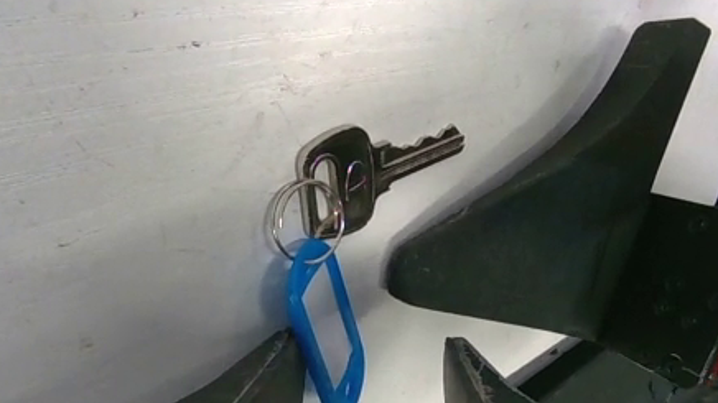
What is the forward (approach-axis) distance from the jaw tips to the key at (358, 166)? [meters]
about 0.031 meters
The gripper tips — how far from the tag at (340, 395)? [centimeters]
about 2.0 centimeters
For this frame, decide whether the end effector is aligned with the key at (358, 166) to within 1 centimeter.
no
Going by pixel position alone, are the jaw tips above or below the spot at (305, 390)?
above
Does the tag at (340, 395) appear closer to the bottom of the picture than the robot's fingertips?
yes
